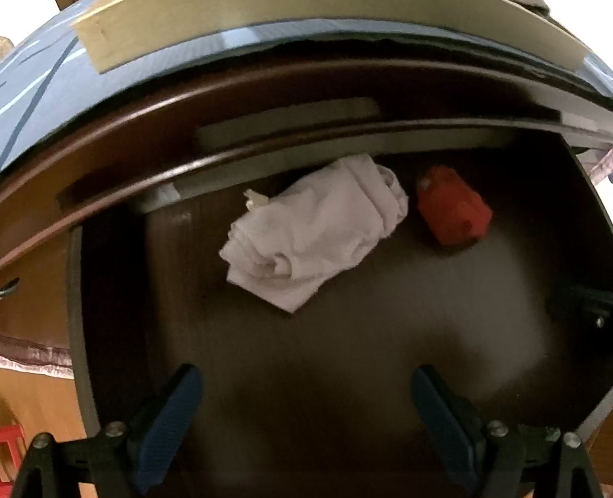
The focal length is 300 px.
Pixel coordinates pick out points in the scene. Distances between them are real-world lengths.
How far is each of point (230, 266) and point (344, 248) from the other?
0.08m

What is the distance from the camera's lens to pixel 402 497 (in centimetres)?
14.2

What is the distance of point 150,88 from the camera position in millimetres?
76

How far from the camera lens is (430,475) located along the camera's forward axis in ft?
0.48

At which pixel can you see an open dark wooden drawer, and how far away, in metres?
[89, 325], 0.119 metres

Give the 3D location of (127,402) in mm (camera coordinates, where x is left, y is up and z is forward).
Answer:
(103, -83, 126)

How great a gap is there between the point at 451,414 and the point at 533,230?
255 mm

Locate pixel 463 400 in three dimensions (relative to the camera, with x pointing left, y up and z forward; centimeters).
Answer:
(-5.1, -4.7, 7.5)

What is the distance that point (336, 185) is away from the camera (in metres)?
0.21

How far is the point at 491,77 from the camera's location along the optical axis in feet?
0.33

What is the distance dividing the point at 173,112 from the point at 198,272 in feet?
0.46

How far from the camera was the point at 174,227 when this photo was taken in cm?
21.9

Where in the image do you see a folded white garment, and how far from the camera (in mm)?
(314, 231), 198 mm

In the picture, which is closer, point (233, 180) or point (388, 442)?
point (388, 442)

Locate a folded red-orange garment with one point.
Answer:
(452, 211)

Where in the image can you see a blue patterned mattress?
(2, 104)

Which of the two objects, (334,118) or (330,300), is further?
(330,300)

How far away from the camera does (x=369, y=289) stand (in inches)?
8.02

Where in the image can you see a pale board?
[265,4]

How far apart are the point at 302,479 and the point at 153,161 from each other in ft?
0.66

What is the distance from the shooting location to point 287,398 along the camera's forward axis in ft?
0.56

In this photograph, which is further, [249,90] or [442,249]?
[442,249]
